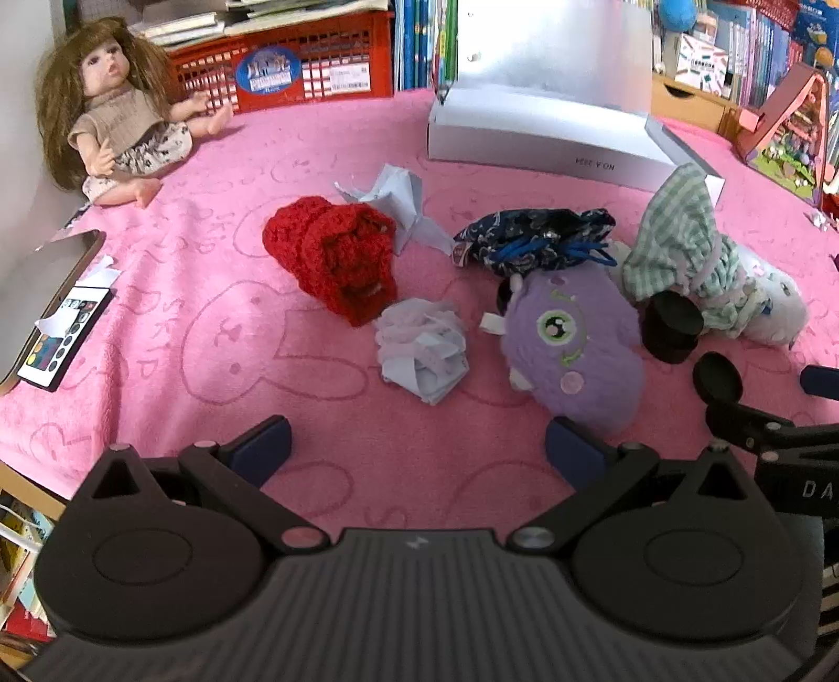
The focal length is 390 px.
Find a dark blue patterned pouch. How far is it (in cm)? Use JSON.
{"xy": [535, 239], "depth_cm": 14.9}
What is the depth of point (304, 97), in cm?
50.6
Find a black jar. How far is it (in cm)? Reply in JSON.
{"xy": [674, 328], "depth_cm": 16.5}
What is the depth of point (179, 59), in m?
0.420
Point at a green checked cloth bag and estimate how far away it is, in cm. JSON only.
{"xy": [677, 247], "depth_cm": 16.5}
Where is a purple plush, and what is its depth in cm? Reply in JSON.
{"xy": [574, 341], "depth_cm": 14.7}
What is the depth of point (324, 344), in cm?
18.5
